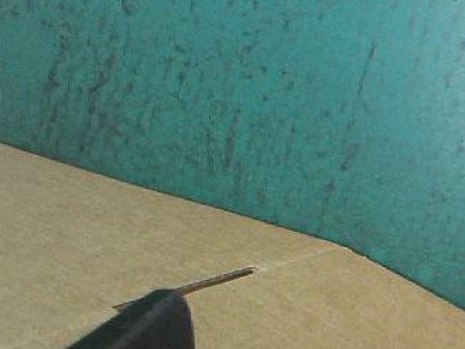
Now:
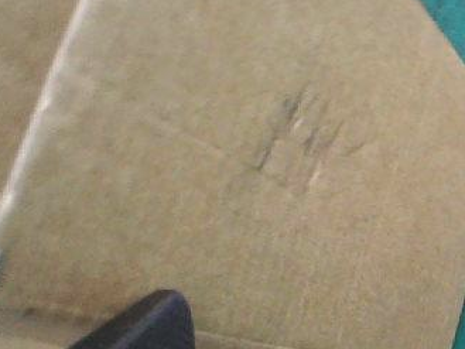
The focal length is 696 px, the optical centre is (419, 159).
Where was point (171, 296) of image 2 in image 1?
on the gripper
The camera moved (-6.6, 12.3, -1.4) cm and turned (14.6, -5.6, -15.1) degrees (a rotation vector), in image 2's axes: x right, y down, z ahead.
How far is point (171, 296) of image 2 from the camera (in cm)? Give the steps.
In image 1: it moves with the camera, so can't triangulate
Estimated depth ≈ 11.4 cm
